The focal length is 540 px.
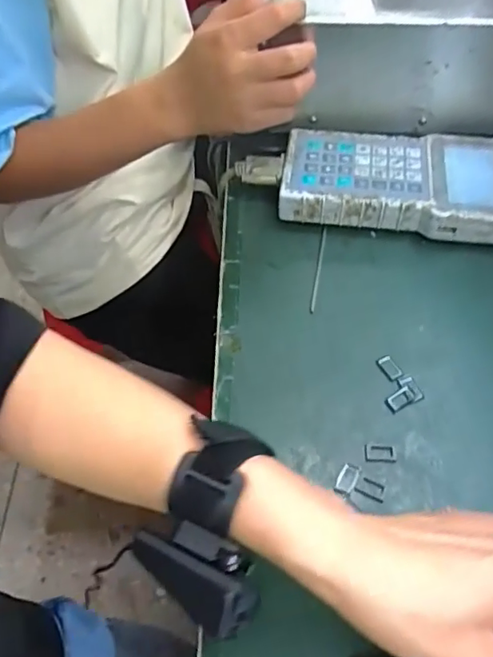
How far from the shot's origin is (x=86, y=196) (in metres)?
0.622

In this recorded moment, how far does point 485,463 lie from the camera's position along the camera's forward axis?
35.4 cm

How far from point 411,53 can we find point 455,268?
18.3 centimetres

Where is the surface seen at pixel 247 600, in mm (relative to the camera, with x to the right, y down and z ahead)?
(0, 133, 251)

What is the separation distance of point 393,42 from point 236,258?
0.721ft

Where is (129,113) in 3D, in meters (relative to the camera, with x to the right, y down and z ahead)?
(-0.102, -0.187, 0.491)

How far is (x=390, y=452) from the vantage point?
1.144ft

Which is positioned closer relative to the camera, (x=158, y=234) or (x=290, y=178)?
(x=290, y=178)

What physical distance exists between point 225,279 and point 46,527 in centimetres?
82.5

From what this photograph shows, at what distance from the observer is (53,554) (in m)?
1.003

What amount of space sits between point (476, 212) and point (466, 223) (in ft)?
0.036

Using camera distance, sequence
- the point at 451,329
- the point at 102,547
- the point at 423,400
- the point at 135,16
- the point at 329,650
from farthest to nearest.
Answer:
the point at 102,547 → the point at 135,16 → the point at 451,329 → the point at 423,400 → the point at 329,650

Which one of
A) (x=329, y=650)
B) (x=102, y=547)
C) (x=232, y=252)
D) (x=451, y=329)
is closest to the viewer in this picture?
(x=329, y=650)

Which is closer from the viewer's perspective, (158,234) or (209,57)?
(209,57)

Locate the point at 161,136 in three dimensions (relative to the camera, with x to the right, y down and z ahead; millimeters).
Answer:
(-78, -175, 510)

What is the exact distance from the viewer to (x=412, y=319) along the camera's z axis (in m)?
0.417

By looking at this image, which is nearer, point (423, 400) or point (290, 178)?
point (423, 400)

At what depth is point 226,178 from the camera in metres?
0.496

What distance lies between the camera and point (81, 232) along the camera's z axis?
25.21 inches

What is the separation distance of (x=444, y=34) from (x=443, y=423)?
0.311 m

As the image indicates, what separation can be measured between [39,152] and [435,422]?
0.428 meters

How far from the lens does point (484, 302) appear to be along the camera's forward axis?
16.79 inches

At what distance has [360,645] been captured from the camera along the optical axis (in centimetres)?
28.2
